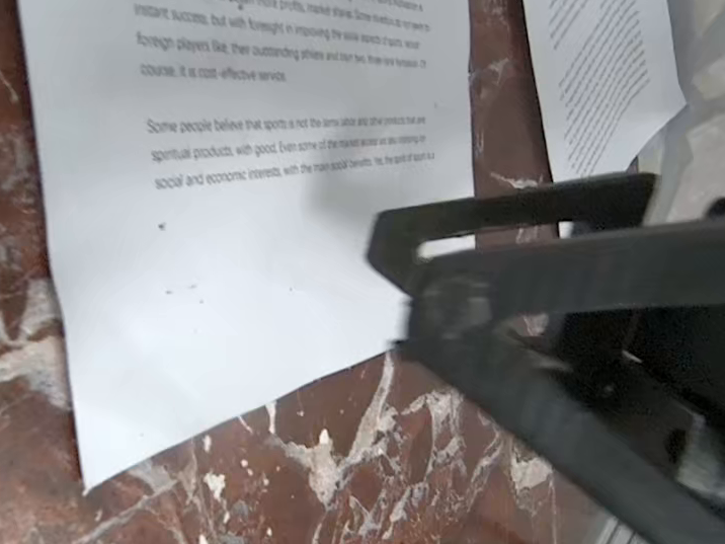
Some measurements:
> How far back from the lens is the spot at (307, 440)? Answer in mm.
219 mm or so.
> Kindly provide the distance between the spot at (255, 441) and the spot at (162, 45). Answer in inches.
Roughly 4 in.
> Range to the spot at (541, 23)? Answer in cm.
Roughly 37 cm.
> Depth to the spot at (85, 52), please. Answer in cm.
Around 15 cm.
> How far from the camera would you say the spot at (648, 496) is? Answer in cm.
I'd estimate 11 cm.
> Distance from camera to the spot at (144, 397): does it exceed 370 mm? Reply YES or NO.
NO
